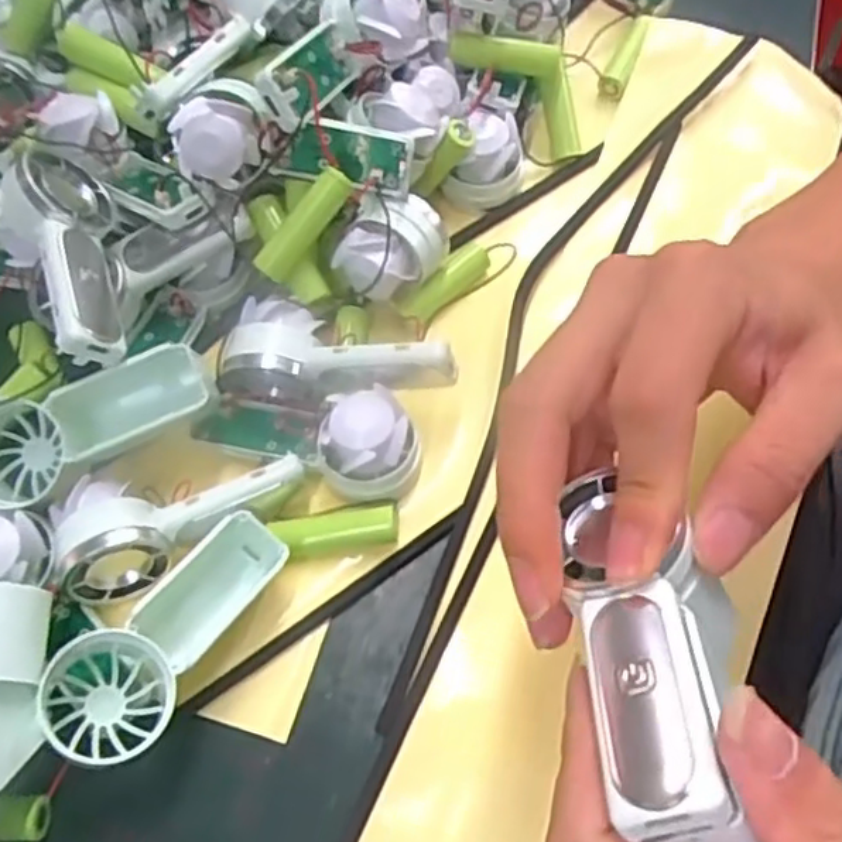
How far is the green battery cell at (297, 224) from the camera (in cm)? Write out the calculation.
Edge pixels: (343, 174), (266, 277)
Physical span: about 5.1 cm
Span in pixels = sqrt((343 - 266)^2 + (277 - 174)^2) = 129 px
Focal length: about 870 px
Distance = focal length * physical span / span in pixels = 870 * 5.1 / 129 = 34.4 cm
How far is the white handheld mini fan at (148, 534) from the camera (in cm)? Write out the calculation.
Edge pixels: (52, 539), (303, 479)
Physical span: about 9.5 cm
Span in pixels = sqrt((303 - 52)^2 + (539 - 479)^2) = 258 px
Distance = focal length * physical span / span in pixels = 870 * 9.5 / 258 = 32.0 cm
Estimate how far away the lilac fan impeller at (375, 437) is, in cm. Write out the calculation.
Edge pixels: (376, 385), (376, 501)
Physical span: about 4.4 cm
Span in pixels = 501 - 385 = 116 px
Distance = focal length * physical span / span in pixels = 870 * 4.4 / 116 = 33.0 cm
